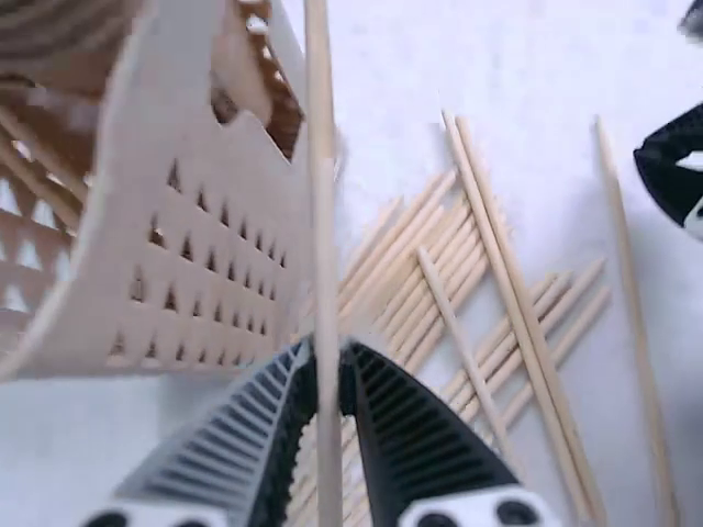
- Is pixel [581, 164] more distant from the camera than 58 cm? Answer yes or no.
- No
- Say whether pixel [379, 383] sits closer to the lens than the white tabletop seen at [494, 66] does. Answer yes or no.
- Yes
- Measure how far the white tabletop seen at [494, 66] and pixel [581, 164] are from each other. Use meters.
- 0.066 m
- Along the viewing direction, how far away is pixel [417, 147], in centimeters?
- 25.6 cm
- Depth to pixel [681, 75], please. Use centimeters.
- 24.0 cm
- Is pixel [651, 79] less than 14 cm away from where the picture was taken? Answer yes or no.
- No
